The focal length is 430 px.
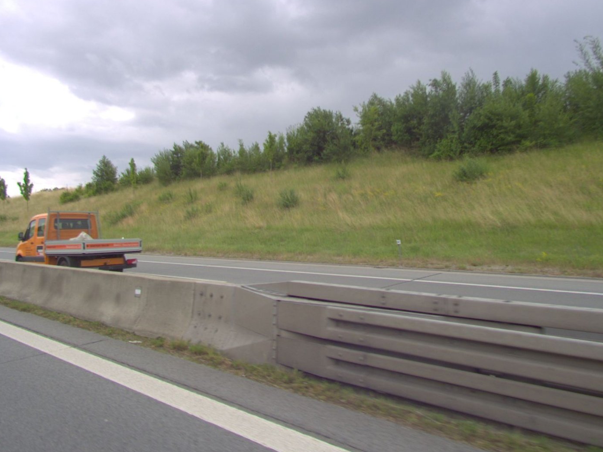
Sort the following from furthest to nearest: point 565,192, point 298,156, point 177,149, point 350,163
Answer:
point 177,149 → point 298,156 → point 350,163 → point 565,192

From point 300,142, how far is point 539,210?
85.2ft

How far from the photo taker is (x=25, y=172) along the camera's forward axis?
2592 inches

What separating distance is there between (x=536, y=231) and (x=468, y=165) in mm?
7989

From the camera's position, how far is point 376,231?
76.8ft

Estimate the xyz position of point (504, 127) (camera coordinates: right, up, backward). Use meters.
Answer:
(13.46, 6.38, -29.26)

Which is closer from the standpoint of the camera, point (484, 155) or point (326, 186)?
point (484, 155)

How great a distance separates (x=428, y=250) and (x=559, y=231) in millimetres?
5197

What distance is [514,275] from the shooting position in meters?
15.4

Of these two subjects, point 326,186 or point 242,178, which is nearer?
point 326,186

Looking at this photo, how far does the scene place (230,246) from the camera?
90.8 feet

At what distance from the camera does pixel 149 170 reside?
199ft

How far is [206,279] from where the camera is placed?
1444 cm

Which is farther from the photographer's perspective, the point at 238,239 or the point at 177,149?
the point at 177,149

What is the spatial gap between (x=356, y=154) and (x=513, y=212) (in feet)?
69.6

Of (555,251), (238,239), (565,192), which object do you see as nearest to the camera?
(555,251)

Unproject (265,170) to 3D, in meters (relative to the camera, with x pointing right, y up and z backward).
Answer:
(-3.89, 5.80, -46.75)

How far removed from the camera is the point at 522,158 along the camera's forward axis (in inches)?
1084

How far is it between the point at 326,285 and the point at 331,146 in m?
28.3

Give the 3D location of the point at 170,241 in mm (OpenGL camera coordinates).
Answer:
(-4218, -499, -13757)

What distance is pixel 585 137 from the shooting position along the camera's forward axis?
2752 cm

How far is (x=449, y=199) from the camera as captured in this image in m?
24.5

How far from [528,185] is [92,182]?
58.5m
